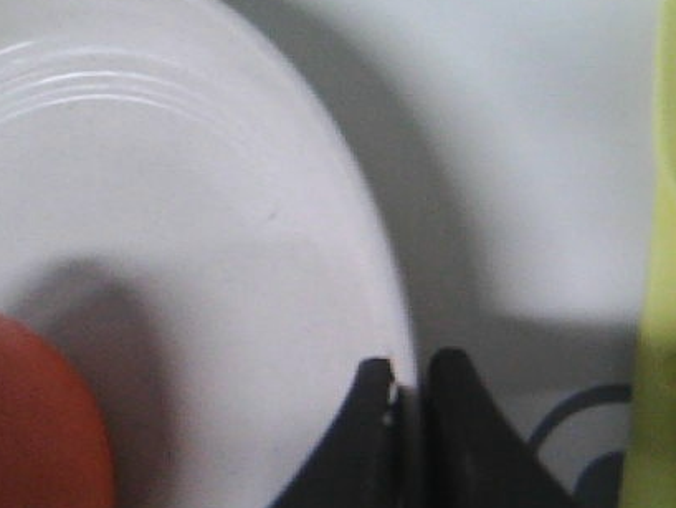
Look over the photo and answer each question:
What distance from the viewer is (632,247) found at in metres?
0.125

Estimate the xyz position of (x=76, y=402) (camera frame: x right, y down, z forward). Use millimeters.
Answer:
(-45, 26, 151)

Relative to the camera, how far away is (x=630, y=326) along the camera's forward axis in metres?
0.123

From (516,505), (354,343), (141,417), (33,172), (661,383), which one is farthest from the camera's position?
(33,172)

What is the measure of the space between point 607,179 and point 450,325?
3.6cm

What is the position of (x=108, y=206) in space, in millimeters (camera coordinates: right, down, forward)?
(-47, -10, 173)

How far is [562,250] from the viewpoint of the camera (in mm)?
130

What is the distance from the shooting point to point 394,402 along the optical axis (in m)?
0.101

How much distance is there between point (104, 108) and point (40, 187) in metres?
0.024

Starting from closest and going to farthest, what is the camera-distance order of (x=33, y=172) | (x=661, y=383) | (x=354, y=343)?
(x=661, y=383)
(x=354, y=343)
(x=33, y=172)

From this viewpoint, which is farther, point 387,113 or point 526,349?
point 387,113

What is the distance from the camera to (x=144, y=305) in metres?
0.164

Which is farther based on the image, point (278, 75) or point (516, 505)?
point (278, 75)

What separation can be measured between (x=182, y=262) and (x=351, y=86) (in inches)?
1.84

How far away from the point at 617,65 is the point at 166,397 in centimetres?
10.1

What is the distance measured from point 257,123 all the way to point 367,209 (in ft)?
0.093

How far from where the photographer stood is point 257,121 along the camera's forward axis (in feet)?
0.497

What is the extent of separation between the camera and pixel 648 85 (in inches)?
5.05

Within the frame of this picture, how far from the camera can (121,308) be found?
6.55 inches

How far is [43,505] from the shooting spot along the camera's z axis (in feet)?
0.434

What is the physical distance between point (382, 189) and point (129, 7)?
0.205 ft

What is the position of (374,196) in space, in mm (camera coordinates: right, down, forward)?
(7, -11, 149)

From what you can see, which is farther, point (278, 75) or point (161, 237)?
point (161, 237)
